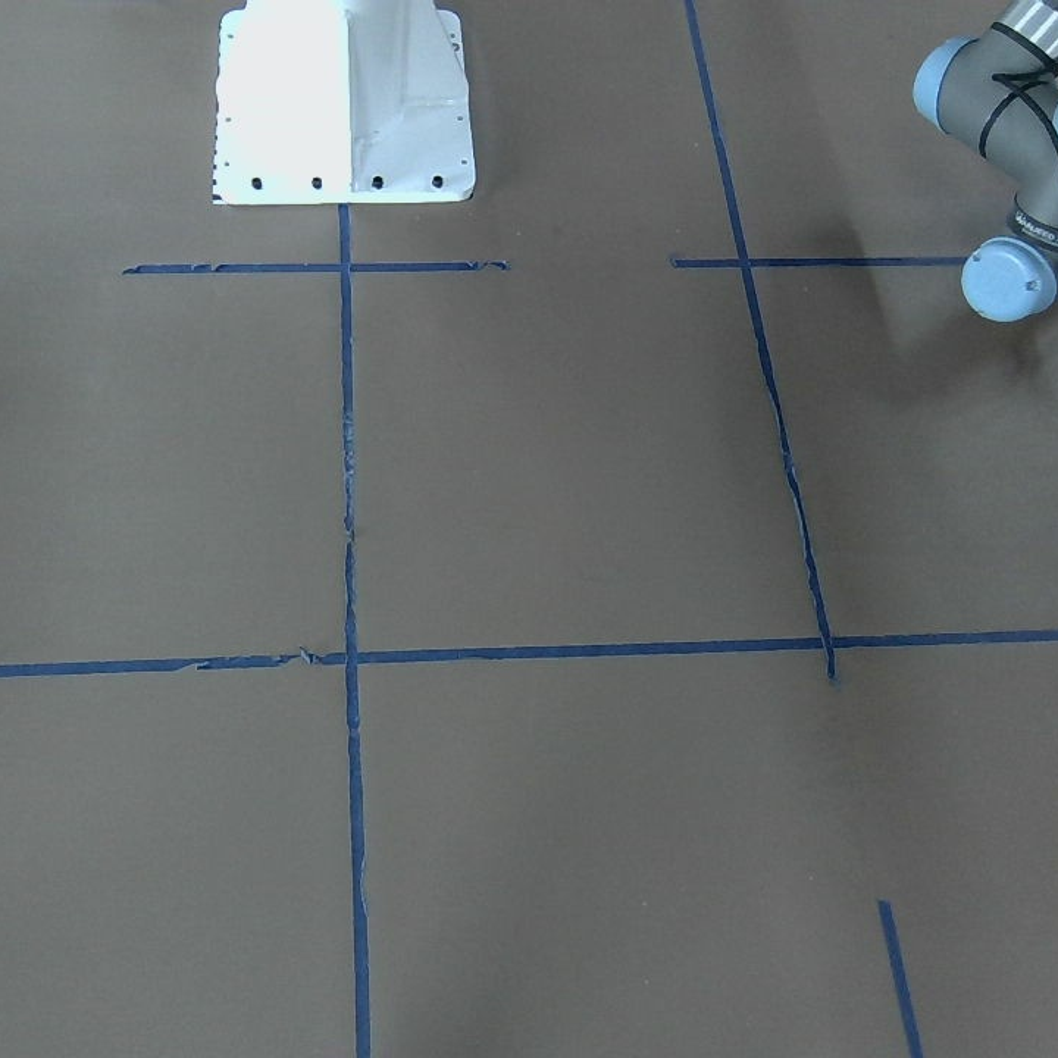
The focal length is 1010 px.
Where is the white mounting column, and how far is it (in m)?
(319, 102), 0.997 m
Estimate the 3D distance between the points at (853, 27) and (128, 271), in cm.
87.0
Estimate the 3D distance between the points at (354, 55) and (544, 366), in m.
0.34
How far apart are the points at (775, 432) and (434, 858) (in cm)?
50.1
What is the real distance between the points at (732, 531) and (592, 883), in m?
0.33
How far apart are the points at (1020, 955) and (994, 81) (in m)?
0.73
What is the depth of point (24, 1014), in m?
0.72
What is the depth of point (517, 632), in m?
0.85
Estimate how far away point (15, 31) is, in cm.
111.2
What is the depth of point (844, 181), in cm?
107.3
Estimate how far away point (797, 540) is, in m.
0.90
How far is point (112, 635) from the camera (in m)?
0.83
